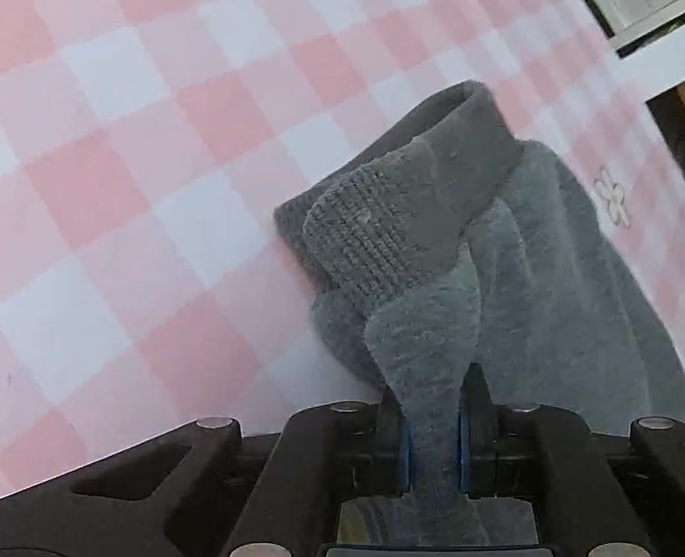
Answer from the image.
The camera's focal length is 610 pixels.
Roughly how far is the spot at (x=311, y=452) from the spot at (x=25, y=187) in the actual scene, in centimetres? 9.8 cm
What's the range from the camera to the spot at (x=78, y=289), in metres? 0.137 m
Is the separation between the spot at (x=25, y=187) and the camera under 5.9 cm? No
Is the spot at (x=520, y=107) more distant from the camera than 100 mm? Yes
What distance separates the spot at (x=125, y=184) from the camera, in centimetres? 15.2 cm
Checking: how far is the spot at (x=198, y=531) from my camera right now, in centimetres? 7.8 cm
